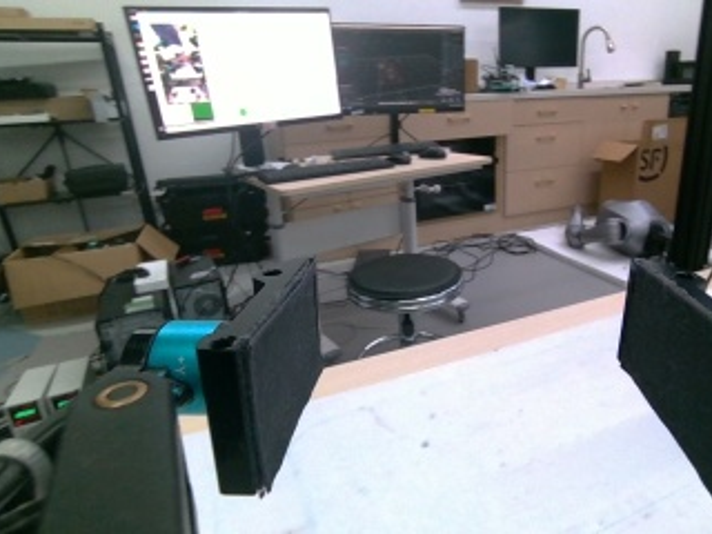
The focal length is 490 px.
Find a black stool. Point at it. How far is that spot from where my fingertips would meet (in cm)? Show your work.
Where the fingertips would meet: pixel (466, 298), depth ≈ 11.4 cm
Black stool: pixel (403, 283), depth ≈ 124.0 cm
Forward = object depth − fingertip depth = 124.0 − 11.4 = 112.6 cm
Right of the fingertips ≈ -6.5 cm
Down from the fingertips ≈ 3.6 cm
Distance = √(forward² + right² + down²) = √(112.6² + (-6.5)² + 3.6²) = 112.8 cm
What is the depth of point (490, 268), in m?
2.53
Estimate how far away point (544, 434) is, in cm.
35.9
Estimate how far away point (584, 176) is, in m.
3.22
